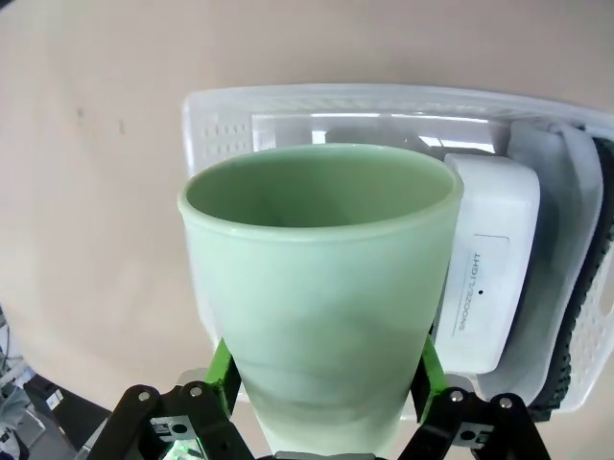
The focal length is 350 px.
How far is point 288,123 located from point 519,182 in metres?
0.158

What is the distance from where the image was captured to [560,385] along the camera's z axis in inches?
6.64

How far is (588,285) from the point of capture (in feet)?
0.471

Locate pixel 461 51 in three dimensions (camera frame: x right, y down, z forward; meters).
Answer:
(0.105, -0.124, 0.187)

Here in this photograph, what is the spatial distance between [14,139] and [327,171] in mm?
460

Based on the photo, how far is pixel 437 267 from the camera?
0.080 meters

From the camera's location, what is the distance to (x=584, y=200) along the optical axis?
0.141 metres

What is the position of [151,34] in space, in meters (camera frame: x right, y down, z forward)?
(-0.127, -0.176, 0.242)

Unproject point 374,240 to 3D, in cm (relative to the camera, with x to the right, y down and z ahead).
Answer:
(1.4, 0.0, 6.6)

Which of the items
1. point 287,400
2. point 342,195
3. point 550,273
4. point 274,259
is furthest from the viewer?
point 550,273

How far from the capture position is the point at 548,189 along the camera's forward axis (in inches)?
6.76

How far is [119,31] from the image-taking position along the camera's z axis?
0.814 ft

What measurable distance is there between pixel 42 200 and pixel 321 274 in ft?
1.437

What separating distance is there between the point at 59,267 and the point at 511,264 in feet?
1.591

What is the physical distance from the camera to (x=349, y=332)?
7.8 cm

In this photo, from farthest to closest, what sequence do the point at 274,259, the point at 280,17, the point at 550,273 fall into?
the point at 280,17 → the point at 550,273 → the point at 274,259

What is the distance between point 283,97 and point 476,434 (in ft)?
0.749

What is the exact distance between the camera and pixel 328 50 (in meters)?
0.213

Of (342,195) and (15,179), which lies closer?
(342,195)

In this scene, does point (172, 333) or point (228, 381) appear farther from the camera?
point (172, 333)

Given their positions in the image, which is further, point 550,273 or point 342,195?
point 550,273

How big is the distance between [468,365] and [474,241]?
0.084 meters

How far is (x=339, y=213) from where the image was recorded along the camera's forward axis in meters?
0.133
